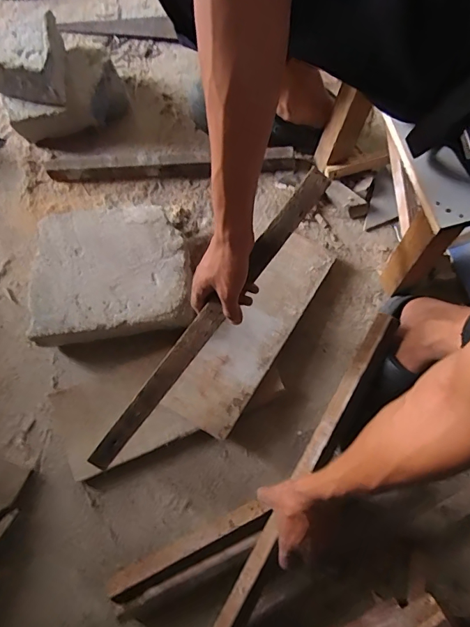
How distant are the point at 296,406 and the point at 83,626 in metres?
0.451

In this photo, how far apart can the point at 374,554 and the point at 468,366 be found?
1.500 feet

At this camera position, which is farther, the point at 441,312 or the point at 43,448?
the point at 43,448

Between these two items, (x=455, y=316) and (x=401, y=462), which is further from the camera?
(x=455, y=316)

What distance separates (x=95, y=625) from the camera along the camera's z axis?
57.0 cm

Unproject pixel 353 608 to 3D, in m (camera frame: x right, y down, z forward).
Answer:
(0.171, 0.423, 0.542)

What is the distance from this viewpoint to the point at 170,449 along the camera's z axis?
0.627 m

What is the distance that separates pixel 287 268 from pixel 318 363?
16.3 centimetres

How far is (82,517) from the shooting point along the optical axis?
0.615 meters

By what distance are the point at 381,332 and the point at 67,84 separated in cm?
66.1

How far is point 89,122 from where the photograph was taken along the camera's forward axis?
781 millimetres

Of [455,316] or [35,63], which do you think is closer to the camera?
[455,316]

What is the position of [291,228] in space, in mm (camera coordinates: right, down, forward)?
(74, -108, 538)

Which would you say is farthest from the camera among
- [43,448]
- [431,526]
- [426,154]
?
[43,448]

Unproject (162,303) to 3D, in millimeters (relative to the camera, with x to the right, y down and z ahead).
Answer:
(-109, -13, 634)

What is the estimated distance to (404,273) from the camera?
1.868ft

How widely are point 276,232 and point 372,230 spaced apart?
0.852 feet

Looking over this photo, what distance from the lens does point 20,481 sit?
0.629m

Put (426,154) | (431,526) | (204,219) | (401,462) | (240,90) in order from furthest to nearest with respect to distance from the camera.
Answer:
(204,219)
(431,526)
(426,154)
(240,90)
(401,462)

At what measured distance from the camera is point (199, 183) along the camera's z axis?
768mm

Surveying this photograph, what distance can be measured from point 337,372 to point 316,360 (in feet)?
0.127

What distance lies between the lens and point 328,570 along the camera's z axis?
1.935 feet

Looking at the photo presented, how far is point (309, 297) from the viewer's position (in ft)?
2.174
